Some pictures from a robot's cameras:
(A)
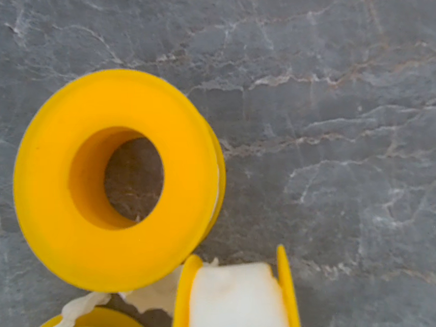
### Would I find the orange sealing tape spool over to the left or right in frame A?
Left.

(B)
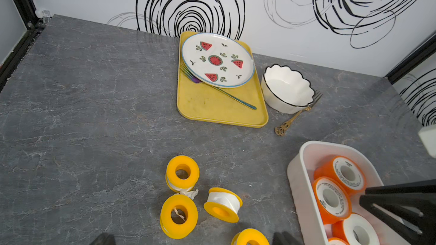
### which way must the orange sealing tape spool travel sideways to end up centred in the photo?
Left.

